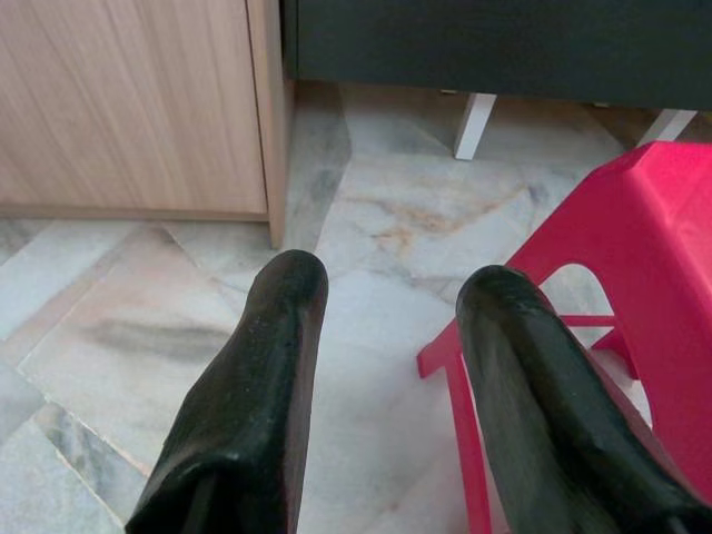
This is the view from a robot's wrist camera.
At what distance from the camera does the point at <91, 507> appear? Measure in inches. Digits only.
21.3
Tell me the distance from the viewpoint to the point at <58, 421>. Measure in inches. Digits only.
23.4
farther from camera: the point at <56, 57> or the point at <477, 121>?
point at <477, 121>
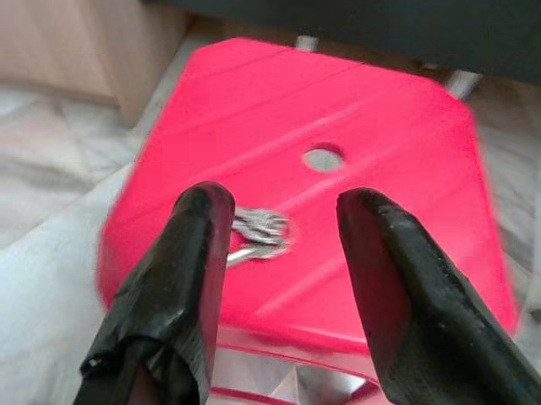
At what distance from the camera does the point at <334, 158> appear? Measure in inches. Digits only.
10.0
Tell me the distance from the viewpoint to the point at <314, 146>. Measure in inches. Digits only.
10.3
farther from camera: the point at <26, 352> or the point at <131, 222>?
point at <26, 352>
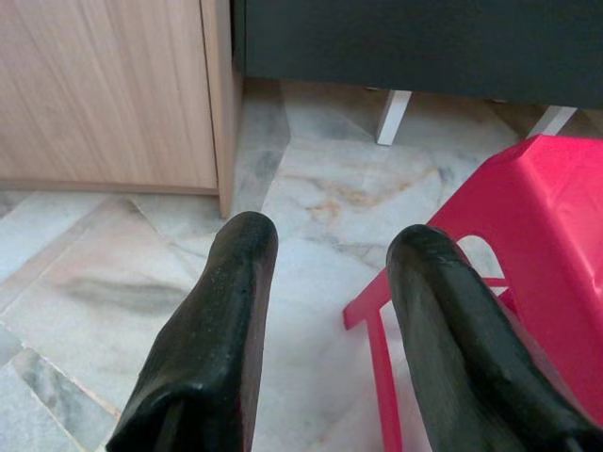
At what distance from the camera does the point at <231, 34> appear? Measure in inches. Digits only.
25.6
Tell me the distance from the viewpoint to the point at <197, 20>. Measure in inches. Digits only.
18.2
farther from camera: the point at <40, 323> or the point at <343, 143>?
point at <343, 143>
